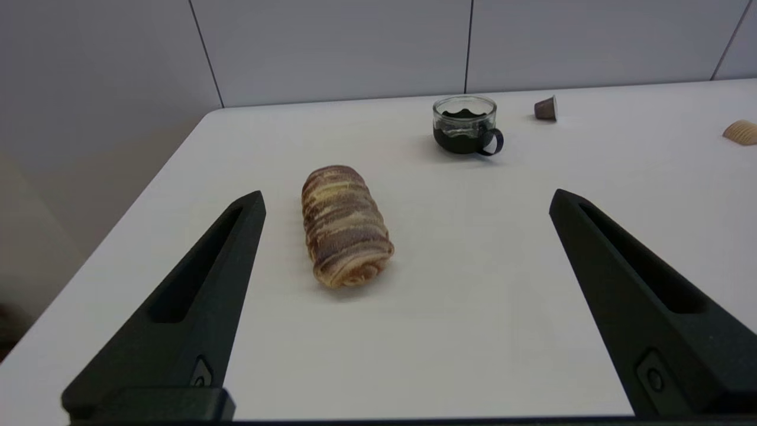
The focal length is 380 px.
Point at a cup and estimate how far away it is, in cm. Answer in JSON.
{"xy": [466, 131], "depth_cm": 44.1}
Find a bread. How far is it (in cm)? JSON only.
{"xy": [350, 249], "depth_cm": 29.7}
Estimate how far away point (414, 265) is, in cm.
33.2
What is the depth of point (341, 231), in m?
0.310
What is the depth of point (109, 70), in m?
0.598
